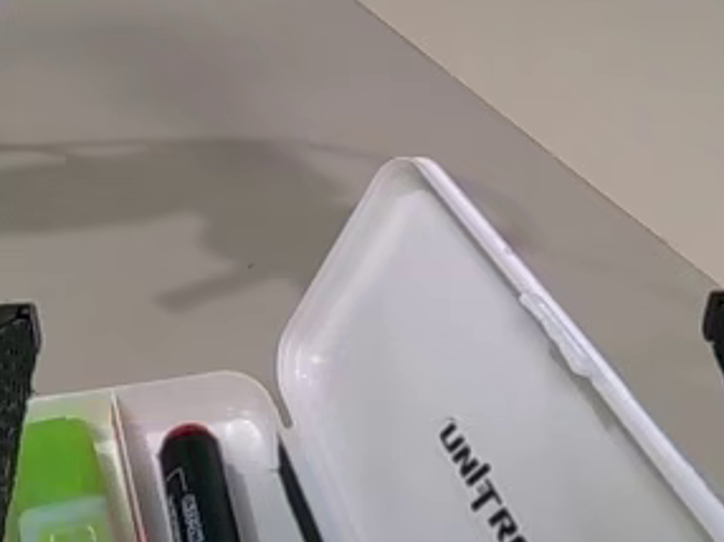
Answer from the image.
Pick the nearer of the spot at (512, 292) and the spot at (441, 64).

the spot at (512, 292)

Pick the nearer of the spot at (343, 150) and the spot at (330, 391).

the spot at (330, 391)

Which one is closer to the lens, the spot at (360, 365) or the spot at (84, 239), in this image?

the spot at (360, 365)

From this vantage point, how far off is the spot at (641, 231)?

47.9 cm

